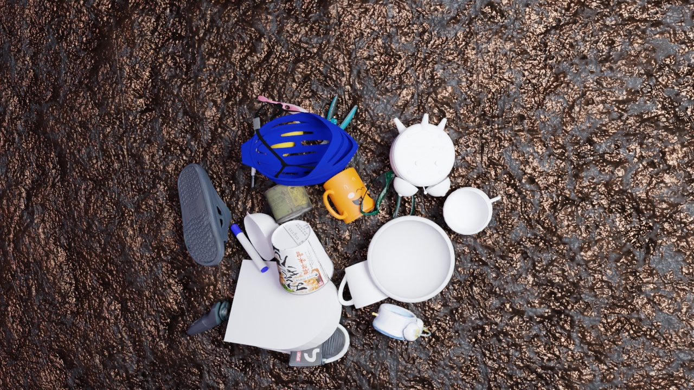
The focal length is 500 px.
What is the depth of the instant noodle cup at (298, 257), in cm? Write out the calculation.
Edges: (279, 225), (317, 289)
Physical size ~ 16.0 cm
Size in pixels = sqrt((317 - 279)**2 + (289 - 225)**2) = 74 px
Depth = focal length * physical size / size in pixels = 500 * 16.0 / 74 = 108.1 cm
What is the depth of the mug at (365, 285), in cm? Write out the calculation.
Edges: (339, 302), (377, 287)
Physical size ~ 8.8 cm
Size in pixels = sqrt((377 - 339)**2 + (302 - 287)**2) = 41 px
Depth = focal length * physical size / size in pixels = 500 * 8.8 / 41 = 107.3 cm
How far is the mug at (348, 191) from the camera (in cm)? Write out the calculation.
Edges: (333, 176), (358, 218)
Physical size ~ 10.4 cm
Size in pixels = sqrt((358 - 333)**2 + (218 - 176)**2) = 49 px
Depth = focal length * physical size / size in pixels = 500 * 10.4 / 49 = 106.1 cm
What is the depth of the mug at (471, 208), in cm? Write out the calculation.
Edges: (446, 199), (500, 199)
Physical size ~ 10.8 cm
Size in pixels = 500 - 446 = 54 px
Depth = focal length * physical size / size in pixels = 500 * 10.8 / 54 = 100.0 cm
